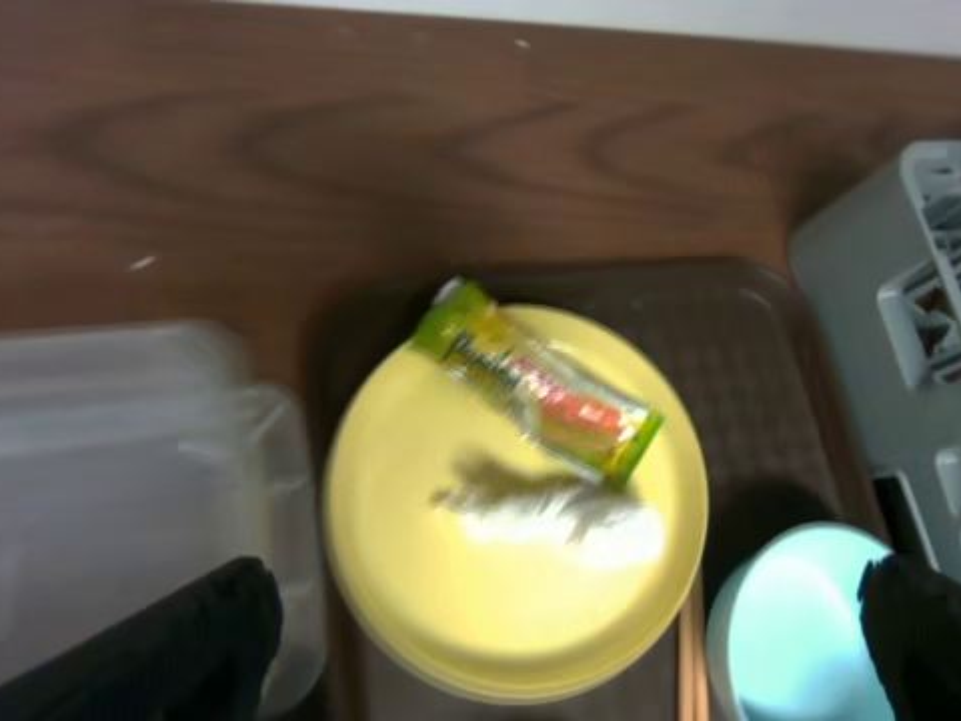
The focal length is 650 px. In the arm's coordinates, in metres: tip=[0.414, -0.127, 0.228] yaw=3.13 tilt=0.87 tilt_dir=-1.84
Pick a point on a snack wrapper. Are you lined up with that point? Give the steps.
Snack wrapper: at (539, 385)
Spot straight below the gripper: (417, 607)
Gap right in the picture ≈ 0.050 m
Gap up in the picture ≈ 0.107 m
Picture right, in the arm's axes = (cos(yaw), sin(yaw)) = (cos(3.13), sin(3.13)) = (-1.000, 0.012)
Picture up, in the arm's axes = (-sin(yaw), cos(yaw)) = (-0.012, -1.000)
Move = gap right × picture right + gap up × picture up = 0.050 × (-1.000, 0.012) + 0.107 × (-0.012, -1.000) = (-0.051, -0.106) m
Target = tip + move = (0.414, -0.127) + (-0.051, -0.106) = (0.363, -0.233) m
Length of the move = √((-0.051)² + (-0.106)²) = 0.118 m
Lined up (within 0.02 m)? 0.118 ≥ 0.02, so no
